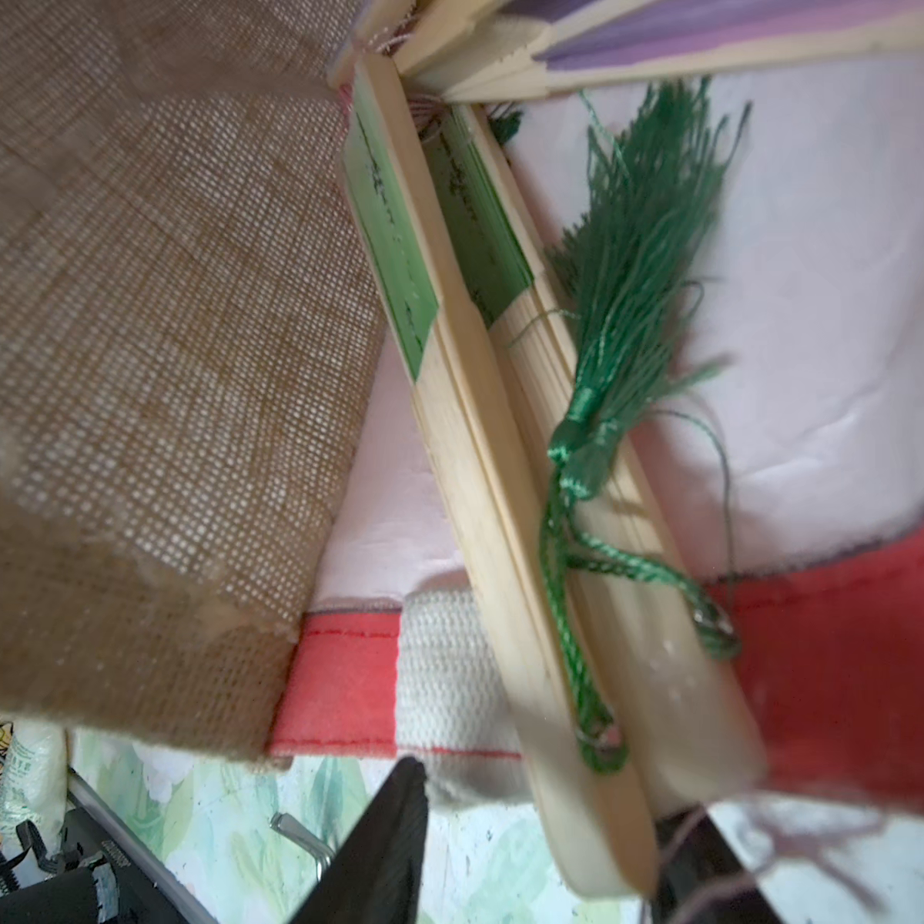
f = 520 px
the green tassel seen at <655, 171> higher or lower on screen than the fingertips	higher
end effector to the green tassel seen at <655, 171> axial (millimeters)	60
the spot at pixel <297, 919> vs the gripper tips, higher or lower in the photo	lower
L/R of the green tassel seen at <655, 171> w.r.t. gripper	right
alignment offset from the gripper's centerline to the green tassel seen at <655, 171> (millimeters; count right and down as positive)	24, -93
